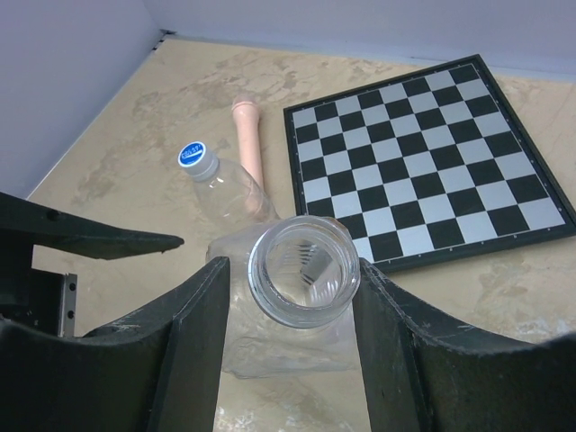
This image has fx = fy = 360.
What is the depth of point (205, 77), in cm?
72.8
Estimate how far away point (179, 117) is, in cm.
68.6
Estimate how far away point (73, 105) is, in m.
0.773
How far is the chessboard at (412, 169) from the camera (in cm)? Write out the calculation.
True size ≈ 31.3 cm
Edge pixels: (295, 195), (533, 143)
Apparent size = √((533 − 295)² + (195 − 143)²) = 244 px
Distance = focal length × true size ÷ apparent size = 360 × 31.3 ÷ 244 = 46.2 cm
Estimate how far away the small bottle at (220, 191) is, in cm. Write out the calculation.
True size ≈ 5.8 cm
Edge pixels: (202, 206), (246, 171)
Apparent size = √((246 − 202)² + (206 − 171)²) = 56 px
Distance = focal length × true size ÷ apparent size = 360 × 5.8 ÷ 56 = 37.3 cm
